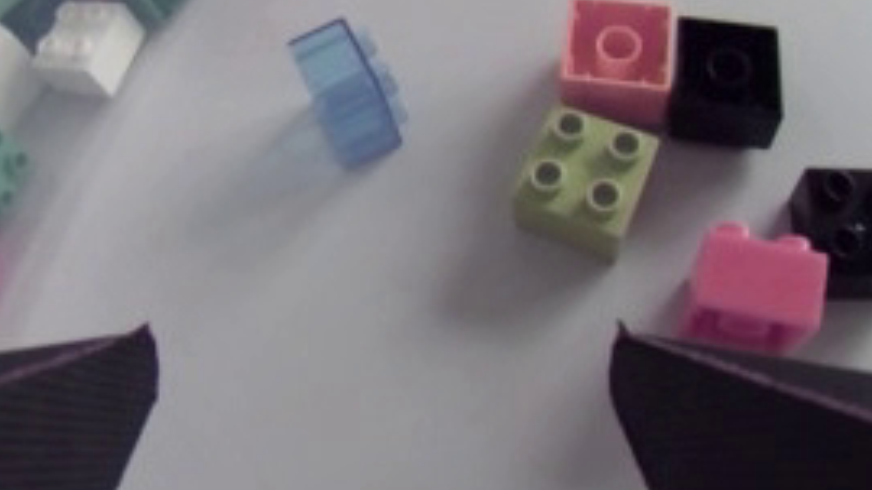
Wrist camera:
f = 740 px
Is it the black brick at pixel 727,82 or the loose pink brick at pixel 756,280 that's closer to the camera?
the loose pink brick
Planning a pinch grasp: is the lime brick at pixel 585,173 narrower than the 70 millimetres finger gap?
yes
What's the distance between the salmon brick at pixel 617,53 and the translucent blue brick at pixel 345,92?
82 millimetres
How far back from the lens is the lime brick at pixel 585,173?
190 millimetres
